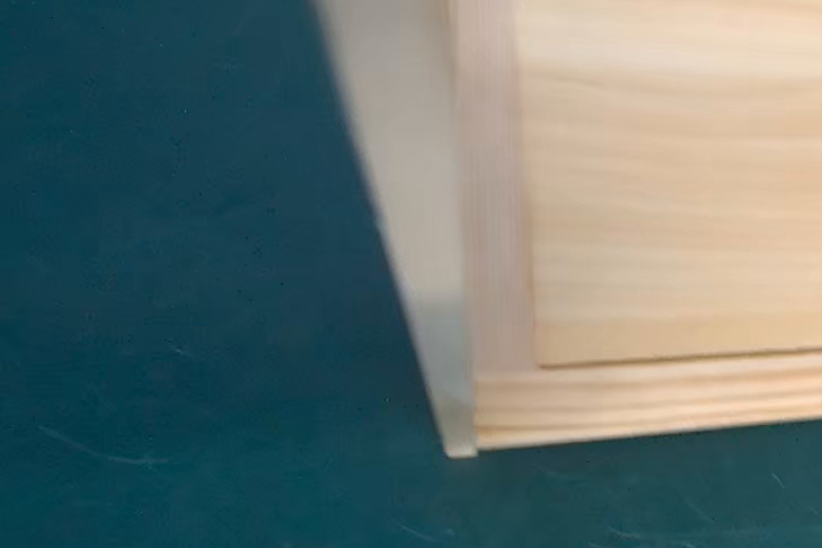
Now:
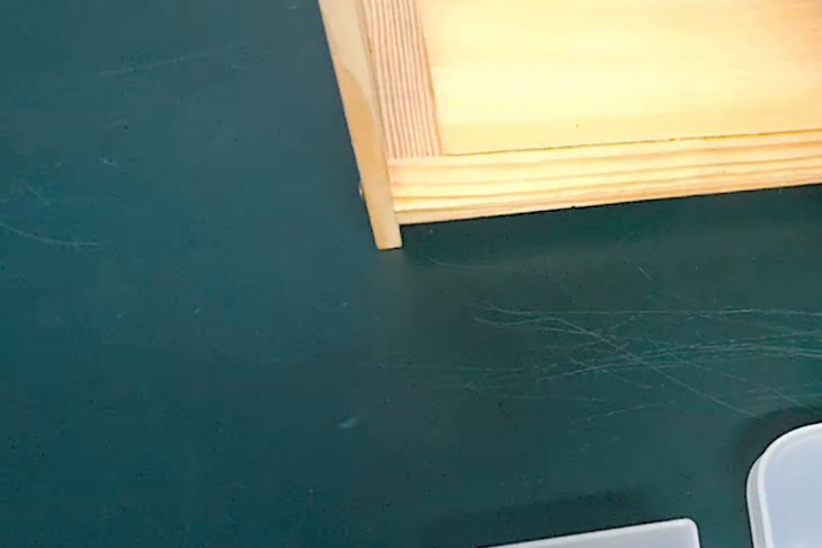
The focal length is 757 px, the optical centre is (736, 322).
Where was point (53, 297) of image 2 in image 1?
[121, 530]
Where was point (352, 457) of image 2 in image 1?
out of view
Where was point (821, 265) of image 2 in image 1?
out of view
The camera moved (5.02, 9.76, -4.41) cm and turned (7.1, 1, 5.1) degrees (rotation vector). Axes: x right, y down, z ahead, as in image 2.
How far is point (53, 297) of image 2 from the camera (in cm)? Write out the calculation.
Match in image 1: (121, 530)
Lens distortion: small, but non-square pixels can throw off triangulation
Estimated depth ~ 23.3 cm
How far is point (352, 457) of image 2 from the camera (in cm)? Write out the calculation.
Match in image 1: out of view, so can't triangulate
Estimated depth ~ 23.9 cm
